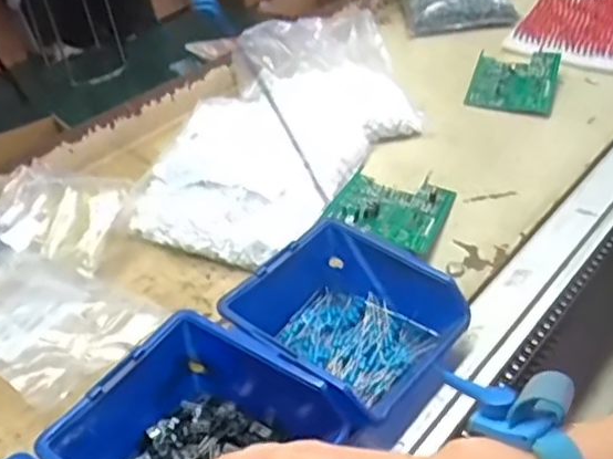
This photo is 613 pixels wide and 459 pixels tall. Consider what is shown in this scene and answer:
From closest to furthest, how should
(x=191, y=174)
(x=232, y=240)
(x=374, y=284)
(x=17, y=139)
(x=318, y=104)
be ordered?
1. (x=374, y=284)
2. (x=232, y=240)
3. (x=191, y=174)
4. (x=318, y=104)
5. (x=17, y=139)

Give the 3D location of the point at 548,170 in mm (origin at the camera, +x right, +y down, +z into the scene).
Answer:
(243, -59, 672)

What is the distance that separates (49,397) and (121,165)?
27.7 cm

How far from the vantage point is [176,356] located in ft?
1.499

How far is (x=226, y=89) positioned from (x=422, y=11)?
305 mm

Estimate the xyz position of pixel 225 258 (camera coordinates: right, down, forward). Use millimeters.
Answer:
(-66, 23, 573)

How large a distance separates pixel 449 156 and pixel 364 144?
0.290ft

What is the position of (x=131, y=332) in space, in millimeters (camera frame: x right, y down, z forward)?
(-128, 75, 523)

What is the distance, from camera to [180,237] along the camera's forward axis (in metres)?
0.589

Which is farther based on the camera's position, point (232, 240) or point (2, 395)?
point (232, 240)

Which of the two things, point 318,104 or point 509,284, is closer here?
point 509,284

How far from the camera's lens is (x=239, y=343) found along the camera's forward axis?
16.87 inches

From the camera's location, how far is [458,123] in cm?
74.2

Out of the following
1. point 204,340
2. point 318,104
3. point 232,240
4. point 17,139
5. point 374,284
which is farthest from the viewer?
point 17,139

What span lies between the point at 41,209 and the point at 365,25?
430mm

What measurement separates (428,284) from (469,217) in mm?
157

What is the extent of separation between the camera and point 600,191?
583 millimetres

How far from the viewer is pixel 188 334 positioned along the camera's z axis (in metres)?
0.450

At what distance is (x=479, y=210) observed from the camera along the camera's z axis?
0.619 meters

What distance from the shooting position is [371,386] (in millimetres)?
459

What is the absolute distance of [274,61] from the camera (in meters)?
0.762

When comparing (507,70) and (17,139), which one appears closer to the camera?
(507,70)

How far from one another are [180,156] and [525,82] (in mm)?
390
